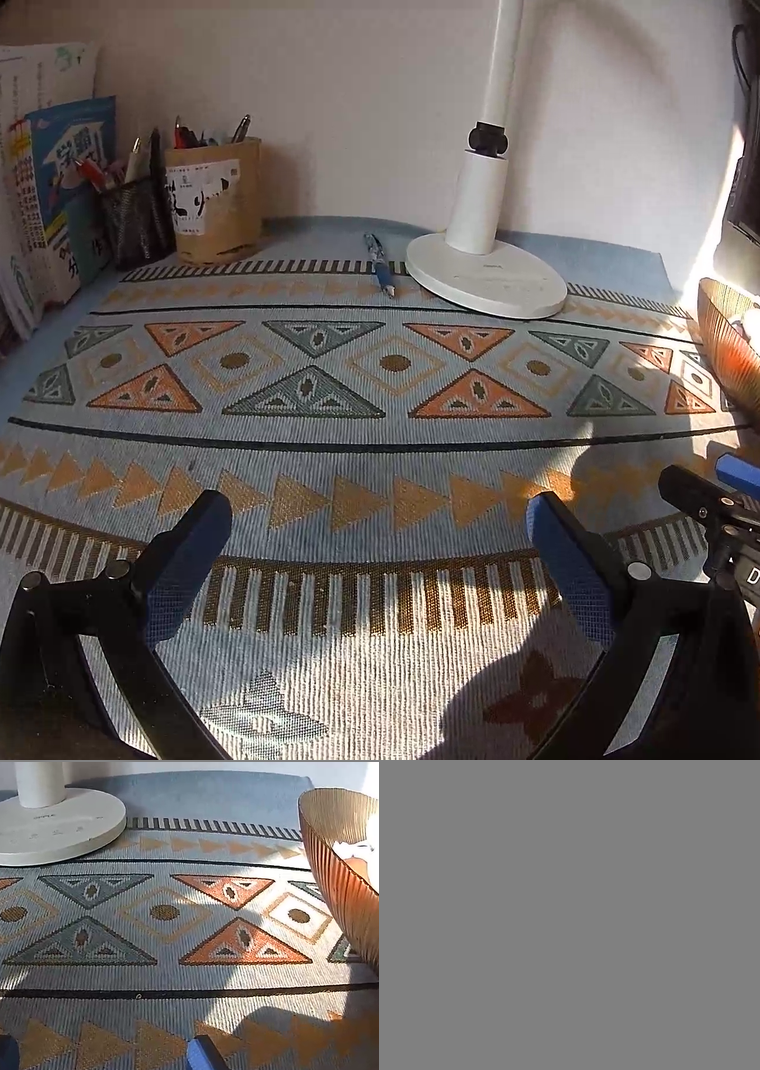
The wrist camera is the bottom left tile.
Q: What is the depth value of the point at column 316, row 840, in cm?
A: 17.4 cm
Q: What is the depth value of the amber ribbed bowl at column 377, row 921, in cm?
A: 13.8 cm
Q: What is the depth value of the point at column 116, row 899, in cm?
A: 21.7 cm
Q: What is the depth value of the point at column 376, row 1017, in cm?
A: 17.2 cm
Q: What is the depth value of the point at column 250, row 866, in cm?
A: 27.5 cm
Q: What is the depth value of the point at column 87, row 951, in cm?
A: 17.6 cm
